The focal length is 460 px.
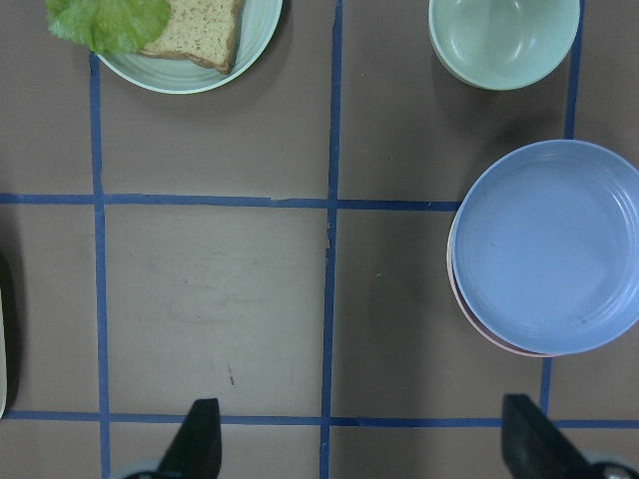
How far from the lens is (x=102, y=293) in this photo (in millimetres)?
495

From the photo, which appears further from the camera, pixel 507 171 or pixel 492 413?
pixel 492 413

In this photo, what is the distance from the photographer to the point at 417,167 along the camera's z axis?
48.4cm

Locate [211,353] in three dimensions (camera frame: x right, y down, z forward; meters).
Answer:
(-0.123, 0.126, 0.504)

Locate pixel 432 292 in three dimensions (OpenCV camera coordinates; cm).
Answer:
(11.8, 5.9, 50.0)

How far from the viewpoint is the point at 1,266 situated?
0.491 metres

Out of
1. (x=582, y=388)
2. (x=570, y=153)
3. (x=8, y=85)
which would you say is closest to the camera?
(x=570, y=153)

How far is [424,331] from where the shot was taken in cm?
50.5

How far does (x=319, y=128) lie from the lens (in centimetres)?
47.7

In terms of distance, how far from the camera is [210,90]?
0.471m

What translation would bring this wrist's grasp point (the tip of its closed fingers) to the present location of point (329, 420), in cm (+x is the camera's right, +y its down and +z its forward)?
(-0.5, 14.4, 35.4)

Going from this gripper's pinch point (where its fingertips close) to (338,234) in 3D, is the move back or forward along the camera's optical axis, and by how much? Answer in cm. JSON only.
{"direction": "forward", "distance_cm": 33.0}

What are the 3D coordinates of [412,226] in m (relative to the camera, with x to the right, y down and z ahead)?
(0.095, -0.014, 0.491)

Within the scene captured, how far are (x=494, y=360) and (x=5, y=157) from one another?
1.854 ft

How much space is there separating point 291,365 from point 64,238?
0.910 ft

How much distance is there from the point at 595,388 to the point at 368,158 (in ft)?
1.186

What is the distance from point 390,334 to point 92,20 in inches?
16.68

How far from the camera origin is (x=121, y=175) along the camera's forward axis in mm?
481

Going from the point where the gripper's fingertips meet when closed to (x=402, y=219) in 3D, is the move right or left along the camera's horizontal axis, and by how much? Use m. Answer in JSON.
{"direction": "right", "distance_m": 0.072}

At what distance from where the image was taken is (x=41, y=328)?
1.638 feet

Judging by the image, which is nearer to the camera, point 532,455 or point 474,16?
point 532,455

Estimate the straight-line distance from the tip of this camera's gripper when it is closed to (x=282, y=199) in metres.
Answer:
0.344

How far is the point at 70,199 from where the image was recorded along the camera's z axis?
1.584ft

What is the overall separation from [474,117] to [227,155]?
10.22 inches

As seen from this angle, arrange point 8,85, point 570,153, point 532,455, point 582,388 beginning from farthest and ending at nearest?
1. point 582,388
2. point 8,85
3. point 570,153
4. point 532,455

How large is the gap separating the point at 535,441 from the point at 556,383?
0.453 m
